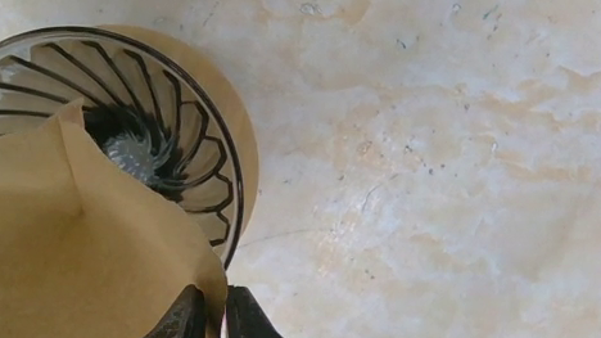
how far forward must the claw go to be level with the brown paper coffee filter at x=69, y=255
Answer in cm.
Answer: around 1.8 centimetres
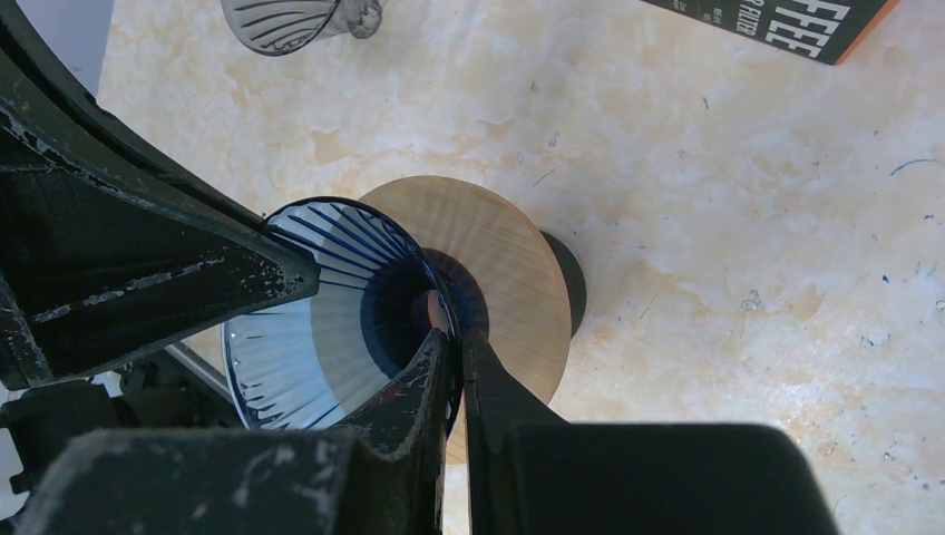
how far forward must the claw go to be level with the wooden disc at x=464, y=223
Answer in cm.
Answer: around 5.5 centimetres
